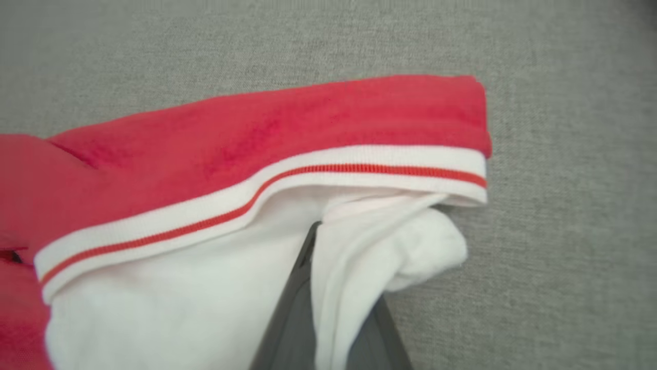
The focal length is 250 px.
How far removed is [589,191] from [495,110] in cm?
4.4

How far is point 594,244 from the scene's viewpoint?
0.081 m

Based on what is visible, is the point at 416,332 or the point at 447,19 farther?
the point at 447,19

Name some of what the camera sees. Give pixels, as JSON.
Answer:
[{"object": "white ribbed band", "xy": [267, 190]}]

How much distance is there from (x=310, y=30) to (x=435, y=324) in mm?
143

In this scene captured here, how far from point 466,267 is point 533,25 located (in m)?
0.119

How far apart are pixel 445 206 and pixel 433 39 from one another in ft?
0.268

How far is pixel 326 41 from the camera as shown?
4.99 inches

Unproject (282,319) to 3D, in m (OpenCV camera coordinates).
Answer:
(-0.010, 0.032, 0.058)

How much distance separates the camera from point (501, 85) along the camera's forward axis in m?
0.105

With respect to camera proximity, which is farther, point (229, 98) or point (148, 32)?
point (148, 32)

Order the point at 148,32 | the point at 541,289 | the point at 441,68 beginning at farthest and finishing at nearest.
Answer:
the point at 148,32 > the point at 441,68 > the point at 541,289

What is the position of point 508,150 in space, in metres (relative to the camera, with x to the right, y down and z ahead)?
(0.070, -0.013, 0.096)

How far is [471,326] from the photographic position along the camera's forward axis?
0.261 ft

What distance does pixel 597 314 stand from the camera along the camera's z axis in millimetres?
75

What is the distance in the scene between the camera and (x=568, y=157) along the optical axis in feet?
0.301

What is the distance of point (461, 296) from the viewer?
0.271ft

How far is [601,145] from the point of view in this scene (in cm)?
9.2
